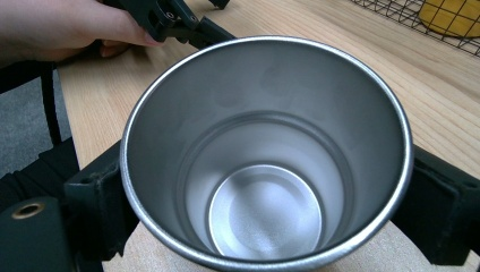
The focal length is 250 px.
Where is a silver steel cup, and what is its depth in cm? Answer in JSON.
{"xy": [265, 155], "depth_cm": 10.6}
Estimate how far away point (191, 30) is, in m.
0.18
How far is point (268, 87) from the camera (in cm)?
8.9
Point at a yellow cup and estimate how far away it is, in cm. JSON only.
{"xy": [448, 16], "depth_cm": 19.6}
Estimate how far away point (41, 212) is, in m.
0.06
